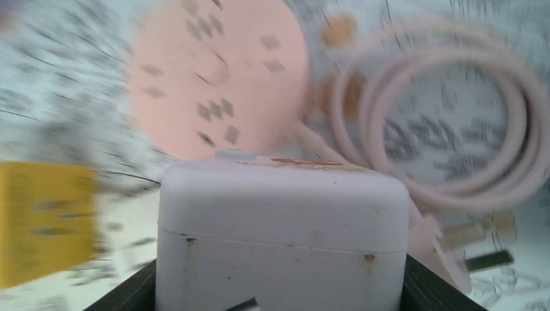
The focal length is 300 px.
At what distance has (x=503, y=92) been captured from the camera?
0.515 ft

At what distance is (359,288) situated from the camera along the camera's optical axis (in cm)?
6.4

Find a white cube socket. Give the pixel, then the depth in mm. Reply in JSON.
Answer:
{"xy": [282, 230], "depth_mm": 64}

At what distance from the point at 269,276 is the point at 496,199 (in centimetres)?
13.5

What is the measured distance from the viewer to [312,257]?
0.064 m

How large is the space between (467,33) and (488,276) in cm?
12.8

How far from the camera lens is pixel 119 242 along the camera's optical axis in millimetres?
169

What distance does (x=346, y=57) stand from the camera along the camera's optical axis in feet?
0.572

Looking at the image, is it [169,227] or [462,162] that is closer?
[169,227]

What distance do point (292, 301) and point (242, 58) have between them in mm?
123

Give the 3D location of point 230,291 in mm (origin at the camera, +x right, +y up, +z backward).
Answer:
(-10, -30, -65)

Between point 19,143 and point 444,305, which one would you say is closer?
point 444,305

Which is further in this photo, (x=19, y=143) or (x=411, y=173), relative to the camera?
(x=19, y=143)

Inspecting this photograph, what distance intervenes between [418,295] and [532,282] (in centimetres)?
13.0

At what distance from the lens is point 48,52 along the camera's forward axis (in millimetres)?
208

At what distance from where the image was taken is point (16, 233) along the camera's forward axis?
13.8cm

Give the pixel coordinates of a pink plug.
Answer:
[436,255]

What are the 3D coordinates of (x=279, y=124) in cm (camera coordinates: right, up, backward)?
(0.2, 1.5, -14.7)

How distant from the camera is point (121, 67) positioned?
197 millimetres
